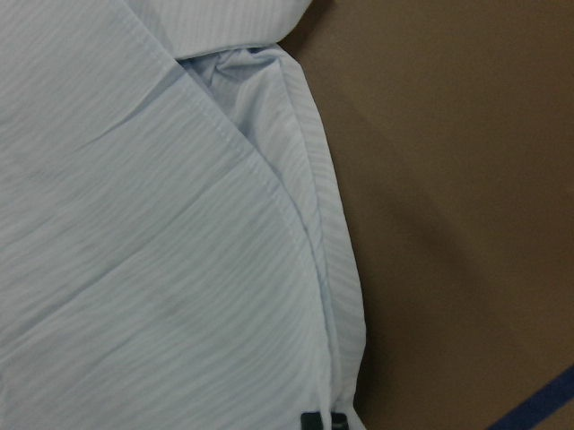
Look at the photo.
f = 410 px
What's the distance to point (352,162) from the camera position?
From where the picture was taken, point (352,162) is about 0.189 meters away.
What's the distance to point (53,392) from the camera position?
From where the picture was taken, point (53,392) is about 0.197 meters away.
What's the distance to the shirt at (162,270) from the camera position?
From where the picture was taken, the shirt at (162,270) is about 0.197 meters away.
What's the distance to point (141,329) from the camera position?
From where the picture was taken, point (141,329) is about 0.195 meters away.
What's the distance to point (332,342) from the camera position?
From where the picture was taken, point (332,342) is about 0.161 meters away.
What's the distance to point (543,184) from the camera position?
From where the picture was taken, point (543,184) is about 0.174 meters away.
